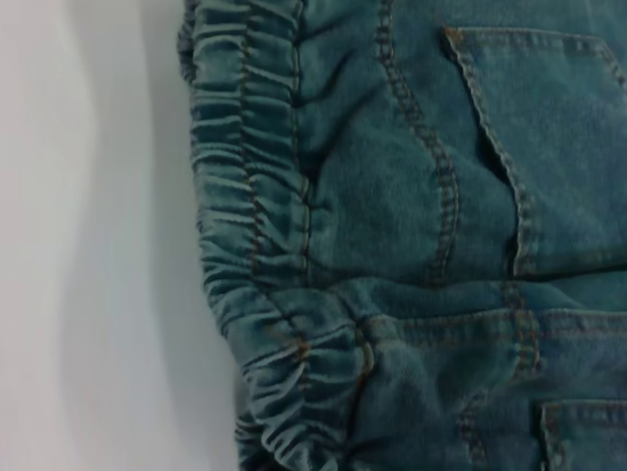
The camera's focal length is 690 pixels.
camera proximity the back pocket at (563, 146) vs the waistband at (255, 248): The waistband
the spot at pixel (477, 128) or the spot at pixel (72, 468) farther away: The spot at pixel (477, 128)
farther one between the spot at pixel (477, 55) and the spot at pixel (395, 148): The spot at pixel (477, 55)
the spot at pixel (507, 128) distance from viewpoint: 296 mm
est. distance the back pocket at (563, 146) to the waistband at (255, 248): 165 mm
the spot at pixel (64, 121) → the spot at pixel (477, 55) length: 174 mm
